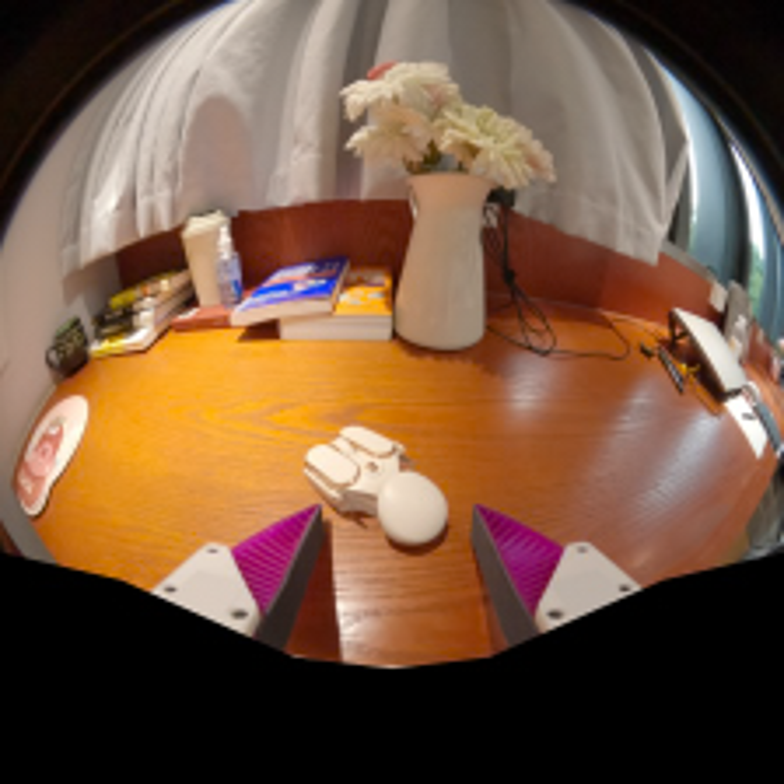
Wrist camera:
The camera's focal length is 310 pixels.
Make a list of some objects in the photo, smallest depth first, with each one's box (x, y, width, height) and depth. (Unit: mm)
- white plastic gadget: [304, 427, 144, 119]; 196 mm
- white flower: [346, 105, 88, 59]; 227 mm
- white flower vase: [396, 172, 98, 178]; 344 mm
- yellow book: [280, 266, 112, 74]; 386 mm
- clear pump bottle: [217, 224, 25, 84]; 392 mm
- blue book: [231, 256, 119, 70]; 394 mm

